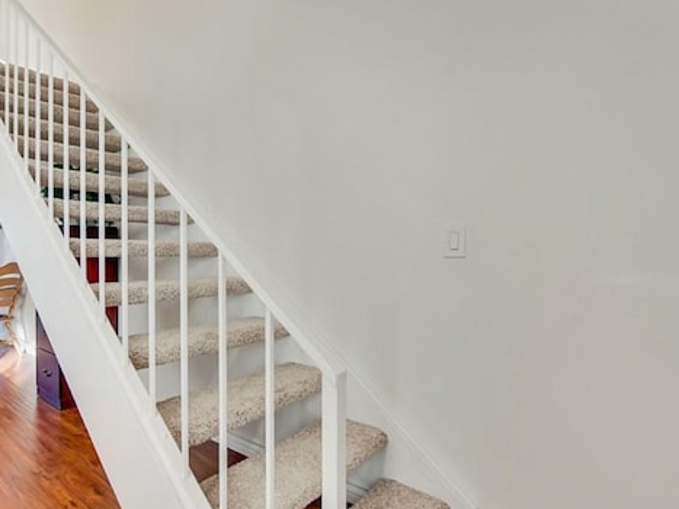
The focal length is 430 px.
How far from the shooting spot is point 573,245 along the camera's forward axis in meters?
1.42

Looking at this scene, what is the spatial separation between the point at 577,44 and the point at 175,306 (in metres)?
2.14

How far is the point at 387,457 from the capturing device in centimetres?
174

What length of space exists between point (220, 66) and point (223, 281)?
1.60 metres

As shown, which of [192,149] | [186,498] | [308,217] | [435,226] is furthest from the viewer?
[192,149]

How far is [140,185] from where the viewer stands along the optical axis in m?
2.40

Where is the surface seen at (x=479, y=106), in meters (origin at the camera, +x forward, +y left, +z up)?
(1.55, -0.47, 0.50)

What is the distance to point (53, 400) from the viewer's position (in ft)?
8.86

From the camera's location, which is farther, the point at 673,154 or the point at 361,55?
the point at 361,55

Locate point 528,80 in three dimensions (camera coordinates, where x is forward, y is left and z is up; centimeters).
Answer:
(147, -59, 55)

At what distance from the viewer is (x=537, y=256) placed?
57.8 inches

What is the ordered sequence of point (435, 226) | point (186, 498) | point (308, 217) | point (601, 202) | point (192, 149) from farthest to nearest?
point (192, 149) > point (308, 217) > point (435, 226) > point (601, 202) > point (186, 498)

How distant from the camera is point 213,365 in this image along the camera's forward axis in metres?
2.28

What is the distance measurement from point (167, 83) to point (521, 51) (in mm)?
1975

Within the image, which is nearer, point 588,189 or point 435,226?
point 588,189

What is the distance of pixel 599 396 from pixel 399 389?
65 centimetres

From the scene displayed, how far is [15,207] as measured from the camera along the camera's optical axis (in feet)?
6.09

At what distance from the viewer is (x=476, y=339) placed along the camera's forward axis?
5.15 feet

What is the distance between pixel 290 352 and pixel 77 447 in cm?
130

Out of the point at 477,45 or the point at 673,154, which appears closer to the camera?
the point at 673,154

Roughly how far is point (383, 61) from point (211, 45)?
110 cm

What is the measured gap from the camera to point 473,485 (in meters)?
1.59

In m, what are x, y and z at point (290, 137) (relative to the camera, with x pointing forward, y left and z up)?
(2.00, 0.24, 0.54)
